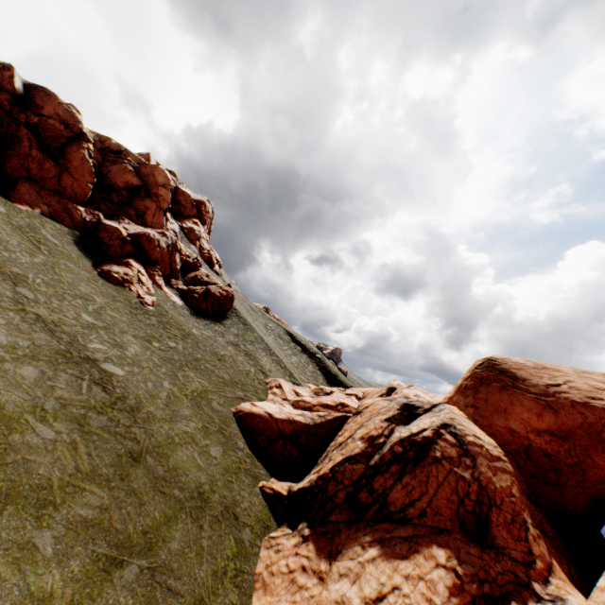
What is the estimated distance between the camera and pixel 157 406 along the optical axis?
1975cm

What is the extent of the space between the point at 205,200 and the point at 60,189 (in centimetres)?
3545

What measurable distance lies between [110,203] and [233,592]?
140ft

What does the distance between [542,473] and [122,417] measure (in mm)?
23651

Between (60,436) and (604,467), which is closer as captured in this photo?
(60,436)

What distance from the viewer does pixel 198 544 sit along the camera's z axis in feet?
47.3

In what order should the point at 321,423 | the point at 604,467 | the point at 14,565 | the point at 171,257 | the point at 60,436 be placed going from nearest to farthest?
the point at 14,565 < the point at 60,436 < the point at 604,467 < the point at 321,423 < the point at 171,257

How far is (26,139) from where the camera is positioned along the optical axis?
28047mm

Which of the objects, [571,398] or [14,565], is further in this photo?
[571,398]

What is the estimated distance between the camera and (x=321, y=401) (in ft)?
96.5

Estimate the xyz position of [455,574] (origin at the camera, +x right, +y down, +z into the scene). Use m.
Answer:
(6.18, 11.00, 12.24)

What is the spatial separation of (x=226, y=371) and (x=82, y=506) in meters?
18.1

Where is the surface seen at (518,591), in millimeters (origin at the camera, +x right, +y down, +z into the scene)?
(8312, 11113, 11641)

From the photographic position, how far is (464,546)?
43.0 feet

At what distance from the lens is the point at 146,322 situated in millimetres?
27953

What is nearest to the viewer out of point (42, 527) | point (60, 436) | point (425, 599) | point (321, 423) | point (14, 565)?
point (14, 565)

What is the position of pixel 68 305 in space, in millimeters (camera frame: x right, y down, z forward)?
(-16327, 231, 21109)

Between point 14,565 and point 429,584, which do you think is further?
point 429,584

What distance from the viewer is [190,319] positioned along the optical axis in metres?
34.8

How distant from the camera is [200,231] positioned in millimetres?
59938

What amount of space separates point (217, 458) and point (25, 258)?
1941cm

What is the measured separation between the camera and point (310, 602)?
43.5 ft

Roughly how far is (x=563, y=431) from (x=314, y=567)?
1502 cm
